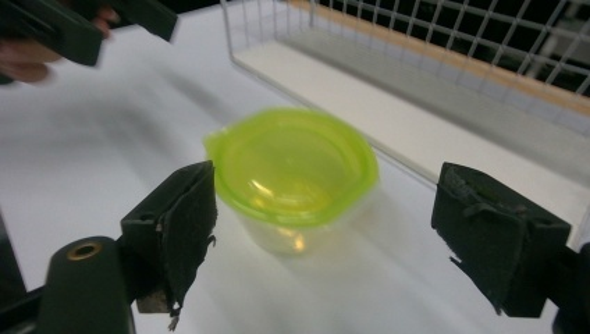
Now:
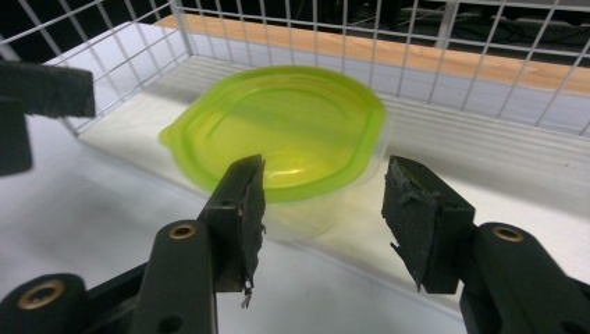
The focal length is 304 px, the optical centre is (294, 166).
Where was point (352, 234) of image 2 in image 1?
[402, 146]
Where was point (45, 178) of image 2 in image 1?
[210, 76]
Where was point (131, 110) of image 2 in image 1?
[270, 51]
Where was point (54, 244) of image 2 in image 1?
[217, 109]
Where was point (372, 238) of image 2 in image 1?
[414, 151]
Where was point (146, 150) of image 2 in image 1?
[279, 75]
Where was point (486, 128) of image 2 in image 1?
[516, 120]
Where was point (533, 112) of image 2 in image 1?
[560, 123]
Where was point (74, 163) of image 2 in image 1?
[228, 73]
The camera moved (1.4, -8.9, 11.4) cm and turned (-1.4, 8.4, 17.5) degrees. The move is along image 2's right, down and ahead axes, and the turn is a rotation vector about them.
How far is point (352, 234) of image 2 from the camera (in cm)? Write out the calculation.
Match in image 1: (402, 146)
Lens distortion: small
Without the rotation = (402, 146) rotated by (1.4, -8.4, -17.5) degrees = (343, 116)
Disparity in y = 116 - 234 = -118 px
Pixels from centre = 116 - 166 = -50 px
Depth = (focal length * move down - pixels from centre * move ahead) / disparity = (304 * (-8.9) - (-50) * 11.4) / (-118) = (-2705.6 - (-570)) / (-118) = -2135.6 / (-118) = 18.1 cm
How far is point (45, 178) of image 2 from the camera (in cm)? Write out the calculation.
Match in image 1: (210, 76)
Lens distortion: small
Without the rotation = (210, 76) rotated by (1.4, -8.4, -17.5) degrees = (133, 101)
Disparity in x = 133 - 45 = 88 px
Pixels from centre = 133 - 294 = -161 px
Depth = (focal length * move right - pixels from centre * move ahead) / disparity = (304 * 1.4 - (-161) * 11.4) / 88 = (425.6 - (-1835.4)) / 88 = 2261 / 88 = 25.7 cm
